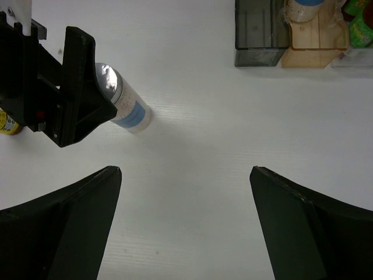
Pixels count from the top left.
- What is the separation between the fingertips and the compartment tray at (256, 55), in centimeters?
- 28.7 centimeters.
